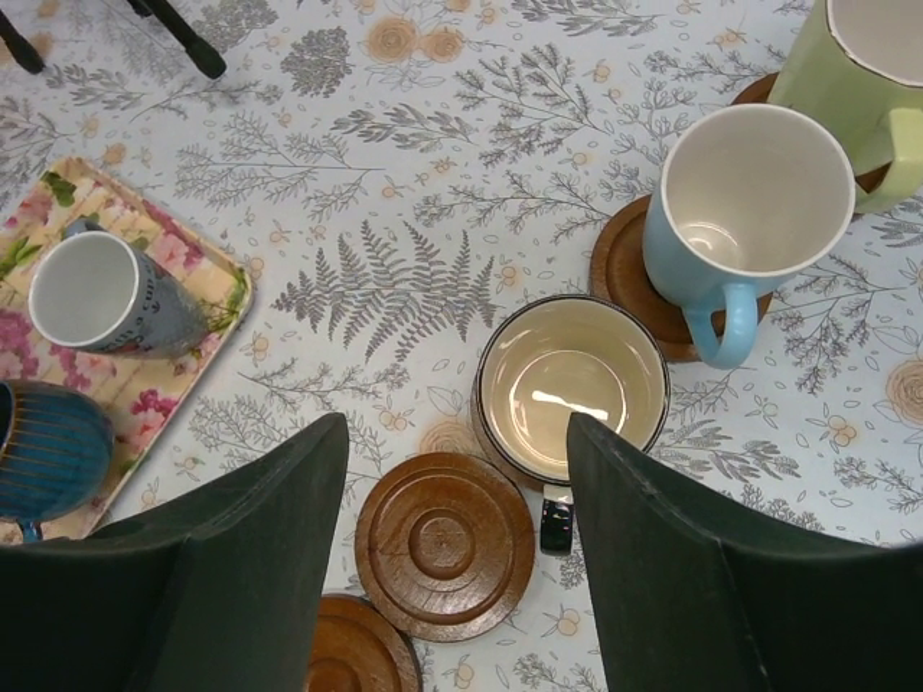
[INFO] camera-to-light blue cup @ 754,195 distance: 30.0 cm
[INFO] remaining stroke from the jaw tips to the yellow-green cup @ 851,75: 17.5 cm
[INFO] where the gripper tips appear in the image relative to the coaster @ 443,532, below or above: above
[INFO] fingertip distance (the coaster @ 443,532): 21.3 cm
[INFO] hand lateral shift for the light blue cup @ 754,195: right by 15.7 cm
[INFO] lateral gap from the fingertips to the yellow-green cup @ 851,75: right by 17.5 cm
